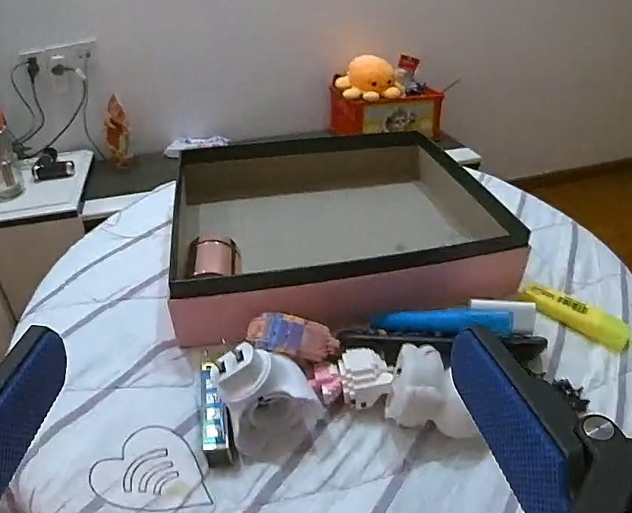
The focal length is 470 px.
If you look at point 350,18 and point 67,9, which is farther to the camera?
point 350,18

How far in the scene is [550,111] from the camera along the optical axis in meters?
1.864

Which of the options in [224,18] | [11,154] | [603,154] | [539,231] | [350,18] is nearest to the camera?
[539,231]

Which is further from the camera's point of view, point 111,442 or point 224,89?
point 224,89

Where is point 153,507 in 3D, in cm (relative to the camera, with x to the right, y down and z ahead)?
(-8.2, 14.1, 21.9)

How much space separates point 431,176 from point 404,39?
3.871ft

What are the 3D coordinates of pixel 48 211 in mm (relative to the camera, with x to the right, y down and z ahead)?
(-666, -100, 1030)

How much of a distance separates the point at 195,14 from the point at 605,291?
129.2 centimetres

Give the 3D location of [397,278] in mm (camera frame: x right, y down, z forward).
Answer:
(58, 16, 334)

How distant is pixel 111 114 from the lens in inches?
47.66

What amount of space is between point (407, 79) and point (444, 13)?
12.11 inches

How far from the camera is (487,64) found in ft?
5.355

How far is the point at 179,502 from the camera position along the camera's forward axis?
0.224 metres

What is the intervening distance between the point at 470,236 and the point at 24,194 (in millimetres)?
1148

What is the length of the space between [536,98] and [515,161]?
0.302 m

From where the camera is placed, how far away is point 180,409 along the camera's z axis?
0.914 feet

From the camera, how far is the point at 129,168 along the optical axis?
1.297 meters

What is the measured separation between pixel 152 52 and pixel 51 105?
359mm

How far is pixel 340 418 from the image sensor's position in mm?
279

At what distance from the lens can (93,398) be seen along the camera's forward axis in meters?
0.277

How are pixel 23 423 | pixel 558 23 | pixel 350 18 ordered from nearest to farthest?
pixel 23 423, pixel 350 18, pixel 558 23

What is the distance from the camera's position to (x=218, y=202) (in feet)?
1.629

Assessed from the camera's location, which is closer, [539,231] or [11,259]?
[539,231]
